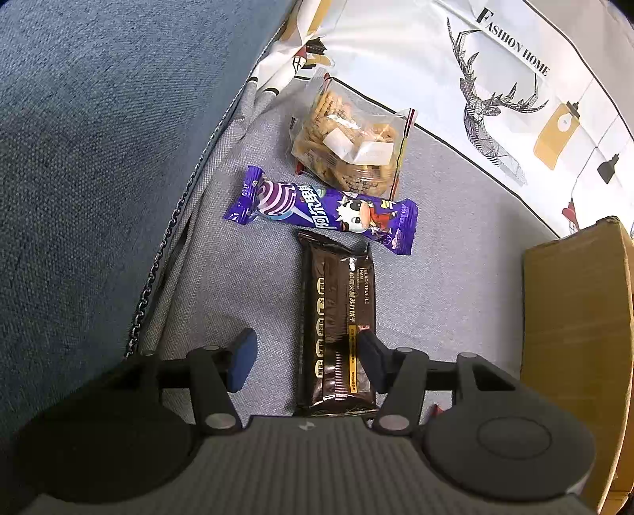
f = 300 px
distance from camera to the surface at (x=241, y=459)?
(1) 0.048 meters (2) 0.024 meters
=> (1) 0.048 meters
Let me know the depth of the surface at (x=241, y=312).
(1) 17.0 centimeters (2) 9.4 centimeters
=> (1) 17.0 centimeters
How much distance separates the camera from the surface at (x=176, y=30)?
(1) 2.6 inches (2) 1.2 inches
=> (1) 2.6 inches
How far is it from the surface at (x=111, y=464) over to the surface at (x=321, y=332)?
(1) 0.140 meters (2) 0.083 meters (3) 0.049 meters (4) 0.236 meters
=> (1) 0.140 meters
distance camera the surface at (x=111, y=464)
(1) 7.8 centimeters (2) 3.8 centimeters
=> (2) 3.8 centimeters
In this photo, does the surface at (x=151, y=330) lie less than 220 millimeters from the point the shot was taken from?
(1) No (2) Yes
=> (2) Yes
